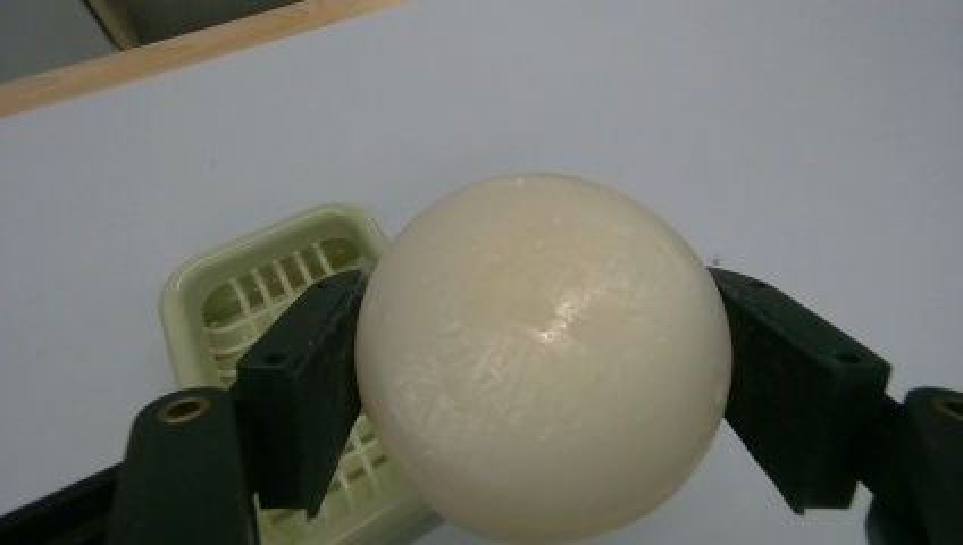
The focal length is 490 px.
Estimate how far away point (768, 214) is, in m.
0.246
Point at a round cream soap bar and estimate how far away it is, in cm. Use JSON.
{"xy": [543, 355], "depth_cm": 7.1}
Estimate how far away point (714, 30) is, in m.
0.330
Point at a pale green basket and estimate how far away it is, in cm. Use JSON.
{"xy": [235, 287], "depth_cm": 19.8}
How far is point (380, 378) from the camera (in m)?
0.077
